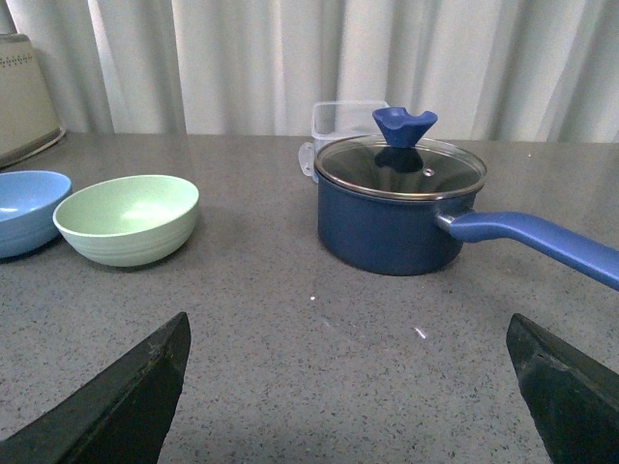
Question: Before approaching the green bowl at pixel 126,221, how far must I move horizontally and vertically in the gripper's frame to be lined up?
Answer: In the gripper frame, pointing the fingers straight at the green bowl at pixel 126,221 calls for a shift of 22 cm left and 13 cm down.

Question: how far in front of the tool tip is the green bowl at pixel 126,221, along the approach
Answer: In the gripper's forward direction, the gap from the tips to the green bowl at pixel 126,221 measures 31 cm.

